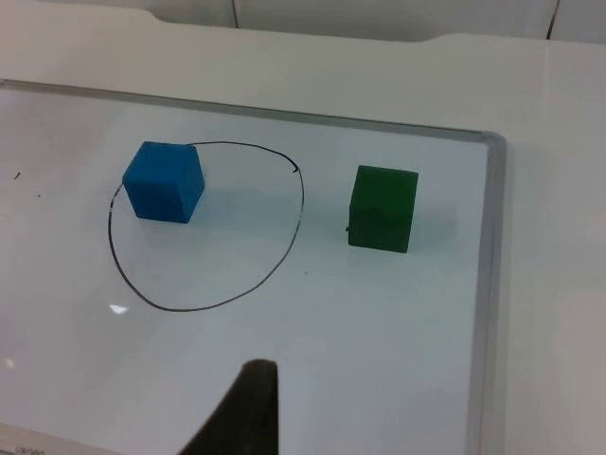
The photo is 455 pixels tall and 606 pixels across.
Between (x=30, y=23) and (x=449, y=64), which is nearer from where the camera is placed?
(x=449, y=64)

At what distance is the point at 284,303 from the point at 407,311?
95mm

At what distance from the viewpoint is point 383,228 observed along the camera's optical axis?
0.460m

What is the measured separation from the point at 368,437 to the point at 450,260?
0.539ft

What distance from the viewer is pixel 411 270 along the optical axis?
1.524 ft

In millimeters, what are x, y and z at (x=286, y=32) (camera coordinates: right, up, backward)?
(-19, 264, -724)

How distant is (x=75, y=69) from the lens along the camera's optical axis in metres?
0.695

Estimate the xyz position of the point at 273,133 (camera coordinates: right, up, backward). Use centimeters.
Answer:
(-3.0, 11.4, -59.1)

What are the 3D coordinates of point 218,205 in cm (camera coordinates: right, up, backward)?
(-7.6, 3.5, -52.6)

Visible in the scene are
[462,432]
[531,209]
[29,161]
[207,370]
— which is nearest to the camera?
[462,432]

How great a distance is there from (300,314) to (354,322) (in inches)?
1.65

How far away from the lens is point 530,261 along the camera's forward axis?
18.35 inches

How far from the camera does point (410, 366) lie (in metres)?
0.409

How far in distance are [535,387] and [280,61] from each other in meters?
0.462

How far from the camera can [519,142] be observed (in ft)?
1.839

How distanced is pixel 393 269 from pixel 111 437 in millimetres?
241

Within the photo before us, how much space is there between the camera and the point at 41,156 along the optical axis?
0.588m

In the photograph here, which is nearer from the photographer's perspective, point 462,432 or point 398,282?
point 462,432

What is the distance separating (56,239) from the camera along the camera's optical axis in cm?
51.2

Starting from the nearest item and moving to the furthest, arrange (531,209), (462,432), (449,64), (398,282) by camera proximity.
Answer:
(462,432) → (398,282) → (531,209) → (449,64)

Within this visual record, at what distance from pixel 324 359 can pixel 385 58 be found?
0.402 meters

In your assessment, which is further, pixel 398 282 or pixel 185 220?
pixel 185 220

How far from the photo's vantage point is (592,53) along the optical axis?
2.143ft
